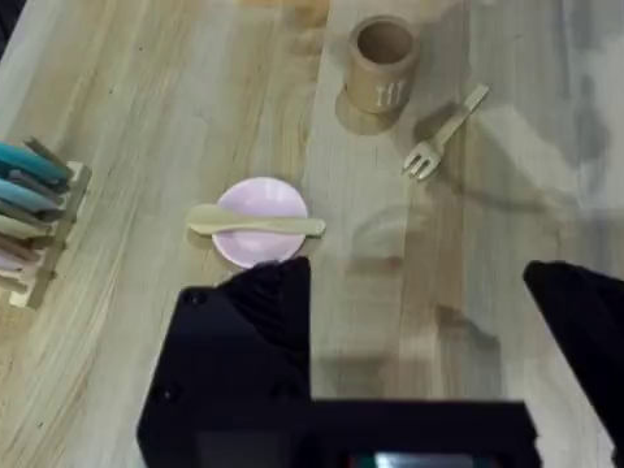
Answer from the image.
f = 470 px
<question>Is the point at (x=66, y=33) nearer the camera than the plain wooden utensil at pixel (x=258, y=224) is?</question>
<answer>no</answer>
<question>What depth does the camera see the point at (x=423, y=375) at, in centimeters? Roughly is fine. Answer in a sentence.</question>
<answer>The point at (x=423, y=375) appears at a camera distance of 35 centimeters.</answer>
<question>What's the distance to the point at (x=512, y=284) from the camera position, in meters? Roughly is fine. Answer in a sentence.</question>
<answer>From the lens, the point at (x=512, y=284) is about 0.37 meters away.</answer>
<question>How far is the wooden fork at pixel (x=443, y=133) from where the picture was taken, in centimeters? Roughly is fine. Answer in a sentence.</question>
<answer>The z-distance from the camera to the wooden fork at pixel (x=443, y=133) is 41 centimeters.</answer>
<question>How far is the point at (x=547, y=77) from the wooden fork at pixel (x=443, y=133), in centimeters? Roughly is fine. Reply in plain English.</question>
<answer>Straight-line distance, the point at (x=547, y=77) to the wooden fork at pixel (x=443, y=133): 12 centimeters.</answer>
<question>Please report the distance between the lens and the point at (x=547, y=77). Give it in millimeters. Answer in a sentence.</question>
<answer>From the viewpoint of this photo, the point at (x=547, y=77) is 433 millimeters away.</answer>
